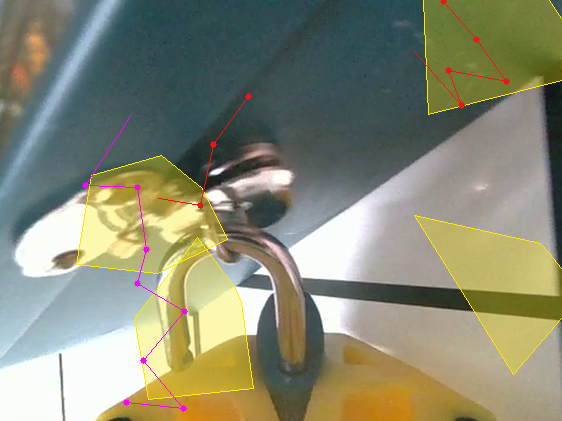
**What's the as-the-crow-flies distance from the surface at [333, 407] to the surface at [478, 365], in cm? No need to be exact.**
4 cm

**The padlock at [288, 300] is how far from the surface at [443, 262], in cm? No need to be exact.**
3 cm

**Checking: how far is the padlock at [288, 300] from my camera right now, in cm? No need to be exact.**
8 cm

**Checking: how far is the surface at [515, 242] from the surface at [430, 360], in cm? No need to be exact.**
3 cm

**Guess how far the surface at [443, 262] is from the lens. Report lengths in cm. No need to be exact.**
9 cm

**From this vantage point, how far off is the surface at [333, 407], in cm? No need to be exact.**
7 cm

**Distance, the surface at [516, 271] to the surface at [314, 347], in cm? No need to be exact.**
4 cm

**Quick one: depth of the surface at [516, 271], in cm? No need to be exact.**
8 cm

